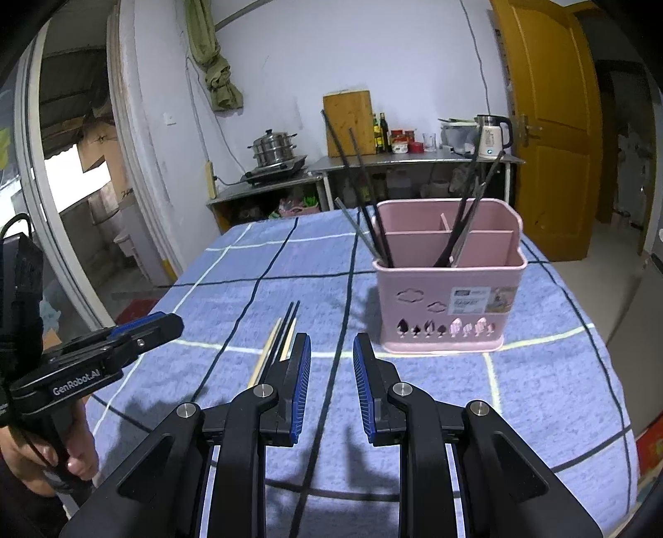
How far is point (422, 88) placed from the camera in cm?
119.8

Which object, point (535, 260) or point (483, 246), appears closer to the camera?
point (483, 246)

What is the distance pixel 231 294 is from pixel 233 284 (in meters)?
0.034

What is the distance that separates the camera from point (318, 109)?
1411 mm

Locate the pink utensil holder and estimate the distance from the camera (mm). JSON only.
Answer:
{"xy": [449, 306], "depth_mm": 219}

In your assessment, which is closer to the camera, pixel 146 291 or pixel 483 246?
pixel 483 246

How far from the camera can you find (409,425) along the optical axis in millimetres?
61

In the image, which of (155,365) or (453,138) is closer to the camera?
(155,365)

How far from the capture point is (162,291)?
185.6cm

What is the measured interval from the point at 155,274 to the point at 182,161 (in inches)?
43.15

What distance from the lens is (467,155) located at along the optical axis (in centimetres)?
108.8

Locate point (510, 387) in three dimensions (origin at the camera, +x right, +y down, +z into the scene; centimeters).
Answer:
(18.0, 10.8, 18.9)

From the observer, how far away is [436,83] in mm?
1155

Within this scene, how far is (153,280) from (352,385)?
2262 mm

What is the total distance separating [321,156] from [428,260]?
1587mm

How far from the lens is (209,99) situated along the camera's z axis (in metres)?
1.290

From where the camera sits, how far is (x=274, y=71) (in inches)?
50.10

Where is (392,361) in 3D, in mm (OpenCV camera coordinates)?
(67, 89, 257)
